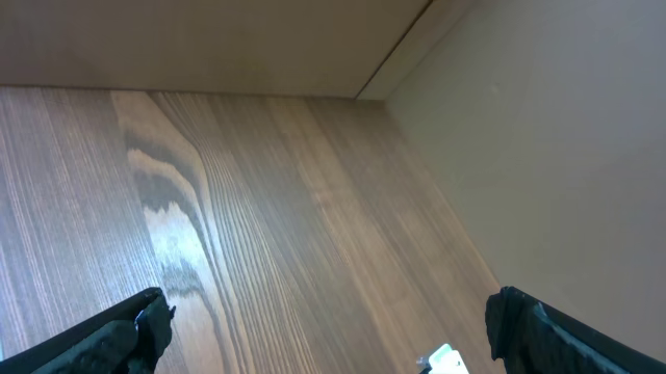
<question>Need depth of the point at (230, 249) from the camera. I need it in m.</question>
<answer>Maybe 0.477 m.</answer>
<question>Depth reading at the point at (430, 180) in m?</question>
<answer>Roughly 0.848 m from the viewpoint.</answer>
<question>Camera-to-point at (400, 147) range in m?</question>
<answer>Close to 0.857 m.</answer>
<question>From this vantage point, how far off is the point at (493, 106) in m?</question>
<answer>It's about 0.724 m away.</answer>
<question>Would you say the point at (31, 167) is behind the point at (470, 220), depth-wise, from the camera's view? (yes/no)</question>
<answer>no</answer>
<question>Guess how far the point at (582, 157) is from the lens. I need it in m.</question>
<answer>Depth: 0.615 m.</answer>
